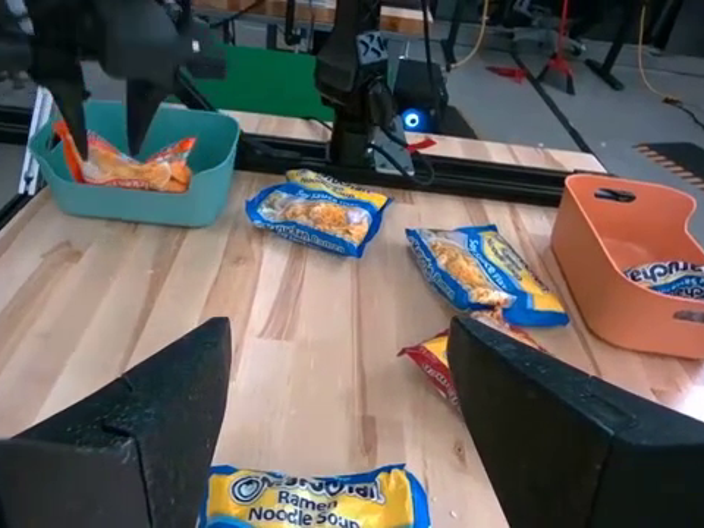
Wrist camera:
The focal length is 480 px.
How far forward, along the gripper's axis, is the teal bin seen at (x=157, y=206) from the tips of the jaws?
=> 39.4cm
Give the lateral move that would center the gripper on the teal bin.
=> Left 16.5cm
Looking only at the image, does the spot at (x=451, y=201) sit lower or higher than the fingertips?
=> Higher
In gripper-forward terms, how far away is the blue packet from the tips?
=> 26.5cm
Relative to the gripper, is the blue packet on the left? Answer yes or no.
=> No
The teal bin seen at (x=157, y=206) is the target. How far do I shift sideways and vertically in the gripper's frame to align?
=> Left 16.5cm, down 6.4cm
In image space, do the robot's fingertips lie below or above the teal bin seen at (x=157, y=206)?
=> Below
